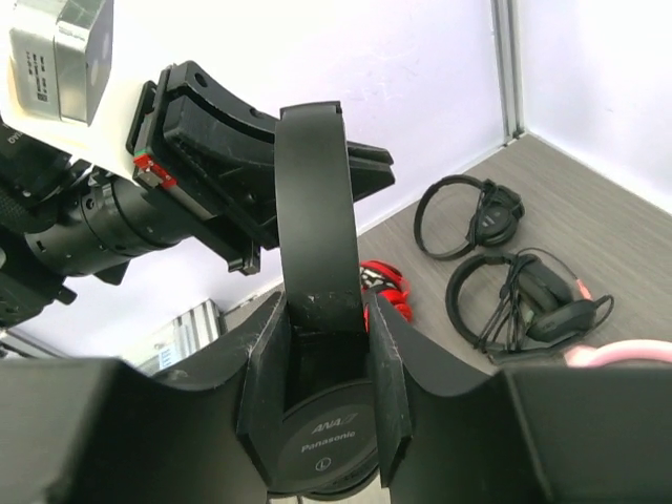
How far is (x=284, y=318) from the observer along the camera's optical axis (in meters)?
0.111

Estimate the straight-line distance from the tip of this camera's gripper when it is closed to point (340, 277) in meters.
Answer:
0.023

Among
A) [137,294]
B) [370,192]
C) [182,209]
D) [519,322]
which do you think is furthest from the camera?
[137,294]

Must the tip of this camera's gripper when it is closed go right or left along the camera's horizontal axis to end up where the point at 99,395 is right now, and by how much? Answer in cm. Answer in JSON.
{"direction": "left", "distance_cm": 1.6}

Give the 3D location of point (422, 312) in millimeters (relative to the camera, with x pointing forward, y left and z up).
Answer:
(651, -135, -96)

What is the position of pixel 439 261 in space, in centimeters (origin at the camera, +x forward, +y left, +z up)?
(69.8, -17.3, -1.8)

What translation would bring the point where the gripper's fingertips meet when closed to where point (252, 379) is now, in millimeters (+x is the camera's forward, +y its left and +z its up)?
(-81, 11, -3)

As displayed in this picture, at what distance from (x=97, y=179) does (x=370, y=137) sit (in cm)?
59.3

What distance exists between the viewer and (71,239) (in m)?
0.232

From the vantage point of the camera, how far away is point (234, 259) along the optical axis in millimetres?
237

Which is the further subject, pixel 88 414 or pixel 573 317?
pixel 573 317

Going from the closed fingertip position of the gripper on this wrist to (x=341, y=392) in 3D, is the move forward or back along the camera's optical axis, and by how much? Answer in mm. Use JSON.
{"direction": "back", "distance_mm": 20}

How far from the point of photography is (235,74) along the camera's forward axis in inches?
23.87

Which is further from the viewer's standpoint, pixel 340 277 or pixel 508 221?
pixel 508 221

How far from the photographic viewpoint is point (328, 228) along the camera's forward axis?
0.128m

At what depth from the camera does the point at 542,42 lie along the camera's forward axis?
0.669m

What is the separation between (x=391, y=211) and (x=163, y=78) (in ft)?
2.158

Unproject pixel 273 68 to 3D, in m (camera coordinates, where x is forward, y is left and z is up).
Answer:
(0.622, 0.097, 0.278)

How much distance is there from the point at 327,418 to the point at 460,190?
713mm

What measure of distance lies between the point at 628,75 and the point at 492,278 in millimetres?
335

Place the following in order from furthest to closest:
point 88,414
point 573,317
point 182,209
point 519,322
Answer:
point 519,322, point 573,317, point 182,209, point 88,414

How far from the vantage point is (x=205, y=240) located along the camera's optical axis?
8.66 inches

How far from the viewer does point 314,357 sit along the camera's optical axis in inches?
5.17

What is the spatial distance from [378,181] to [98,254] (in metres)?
0.169

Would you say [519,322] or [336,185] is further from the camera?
[519,322]

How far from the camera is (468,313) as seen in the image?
62.0 centimetres

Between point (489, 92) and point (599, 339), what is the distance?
1.640 feet
